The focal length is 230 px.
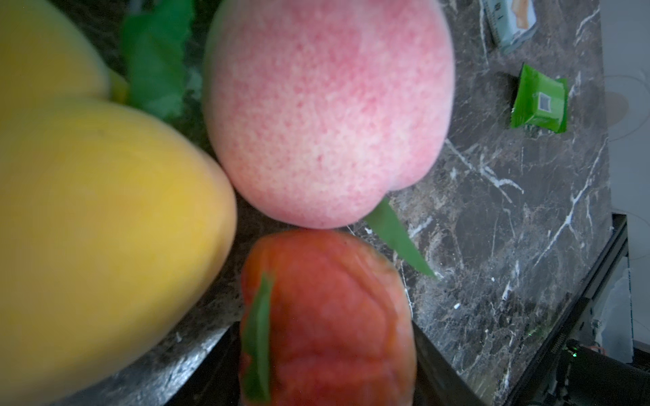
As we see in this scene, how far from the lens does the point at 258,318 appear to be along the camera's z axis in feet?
0.207

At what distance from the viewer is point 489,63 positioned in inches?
7.92

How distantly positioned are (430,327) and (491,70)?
0.705ft

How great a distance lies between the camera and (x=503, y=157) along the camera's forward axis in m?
0.219

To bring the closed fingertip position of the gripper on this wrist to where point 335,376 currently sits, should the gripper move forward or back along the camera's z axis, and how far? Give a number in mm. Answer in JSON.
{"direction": "back", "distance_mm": 38}

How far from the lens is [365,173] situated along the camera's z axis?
0.197 feet

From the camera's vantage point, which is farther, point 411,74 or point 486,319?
point 486,319

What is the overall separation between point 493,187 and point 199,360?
255mm

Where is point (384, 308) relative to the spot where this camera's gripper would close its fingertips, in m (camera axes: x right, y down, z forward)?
(0.018, -0.021, -0.028)

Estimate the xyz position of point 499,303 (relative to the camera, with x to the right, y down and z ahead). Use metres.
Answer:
(0.178, 0.096, 0.228)

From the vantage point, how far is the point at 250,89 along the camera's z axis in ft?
0.172

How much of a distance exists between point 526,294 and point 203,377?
0.327 m

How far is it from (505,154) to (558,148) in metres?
0.119

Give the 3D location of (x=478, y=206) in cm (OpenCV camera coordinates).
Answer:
(14.0, 0.4, 20.3)

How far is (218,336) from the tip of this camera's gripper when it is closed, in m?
0.053

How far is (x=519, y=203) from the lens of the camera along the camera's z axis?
0.775 ft

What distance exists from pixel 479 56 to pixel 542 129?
0.428ft

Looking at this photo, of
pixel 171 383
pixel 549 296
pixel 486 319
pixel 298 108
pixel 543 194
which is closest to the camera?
pixel 298 108

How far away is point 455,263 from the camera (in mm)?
191

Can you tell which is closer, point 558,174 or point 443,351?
point 443,351

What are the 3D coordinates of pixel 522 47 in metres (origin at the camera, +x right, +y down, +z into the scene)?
(0.198, -0.143, 0.225)

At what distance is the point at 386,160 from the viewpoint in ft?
0.198

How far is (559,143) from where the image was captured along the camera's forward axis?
0.274 m

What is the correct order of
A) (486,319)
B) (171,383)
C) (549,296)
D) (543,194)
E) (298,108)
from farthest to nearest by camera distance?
(549,296) → (543,194) → (486,319) → (171,383) → (298,108)

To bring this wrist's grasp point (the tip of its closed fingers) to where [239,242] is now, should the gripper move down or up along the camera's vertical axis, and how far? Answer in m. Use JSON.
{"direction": "up", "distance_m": 0.032}

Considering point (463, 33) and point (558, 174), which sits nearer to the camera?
point (463, 33)

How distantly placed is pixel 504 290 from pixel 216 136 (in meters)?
0.289
